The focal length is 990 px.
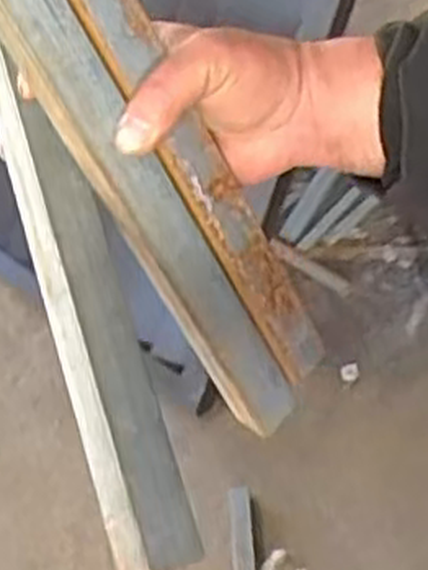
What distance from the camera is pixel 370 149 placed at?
51.4 centimetres

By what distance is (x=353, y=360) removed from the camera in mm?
1715

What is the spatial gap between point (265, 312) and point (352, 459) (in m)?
1.101

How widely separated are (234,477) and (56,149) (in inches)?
45.01

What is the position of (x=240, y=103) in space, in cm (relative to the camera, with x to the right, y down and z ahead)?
(1.4, -9.0, 48.6)

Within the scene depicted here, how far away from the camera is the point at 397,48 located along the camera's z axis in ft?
1.587

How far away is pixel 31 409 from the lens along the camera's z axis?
163.2 cm

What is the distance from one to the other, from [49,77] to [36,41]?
0.018 m

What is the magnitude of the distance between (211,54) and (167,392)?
1.222m

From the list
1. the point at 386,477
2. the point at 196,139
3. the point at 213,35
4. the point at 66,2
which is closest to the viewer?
the point at 66,2

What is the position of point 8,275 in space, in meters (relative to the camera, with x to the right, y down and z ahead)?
(-0.370, -0.017, 1.774)

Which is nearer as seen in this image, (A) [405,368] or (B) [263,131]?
(B) [263,131]

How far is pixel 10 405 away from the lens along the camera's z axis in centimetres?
162.0

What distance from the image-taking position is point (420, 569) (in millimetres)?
1503

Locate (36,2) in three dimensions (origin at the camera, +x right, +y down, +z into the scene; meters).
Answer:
(-0.080, -0.127, 0.431)

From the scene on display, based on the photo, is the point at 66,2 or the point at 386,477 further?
the point at 386,477

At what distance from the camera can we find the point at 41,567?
4.889 feet

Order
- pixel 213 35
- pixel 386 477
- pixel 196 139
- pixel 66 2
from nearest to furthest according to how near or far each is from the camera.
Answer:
pixel 66 2
pixel 213 35
pixel 196 139
pixel 386 477

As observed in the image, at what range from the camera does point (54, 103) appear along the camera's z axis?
458 millimetres

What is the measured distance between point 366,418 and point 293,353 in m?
1.124

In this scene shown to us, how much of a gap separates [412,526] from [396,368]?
27.9cm

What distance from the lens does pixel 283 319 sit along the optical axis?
22.56 inches

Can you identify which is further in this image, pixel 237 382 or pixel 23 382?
pixel 23 382
